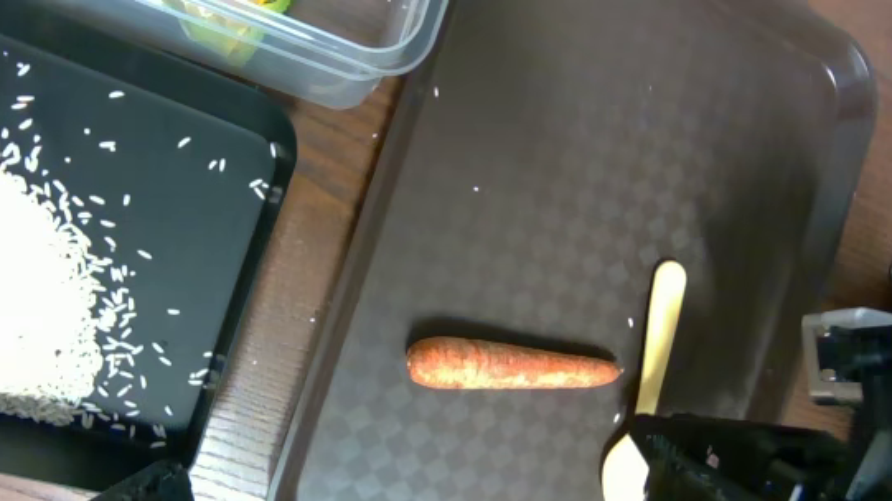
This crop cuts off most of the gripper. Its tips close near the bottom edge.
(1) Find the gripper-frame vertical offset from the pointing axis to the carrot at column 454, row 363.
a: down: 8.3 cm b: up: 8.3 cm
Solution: a
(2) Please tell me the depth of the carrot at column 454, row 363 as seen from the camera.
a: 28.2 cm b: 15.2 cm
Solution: a
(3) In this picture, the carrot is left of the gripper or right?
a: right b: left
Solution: a
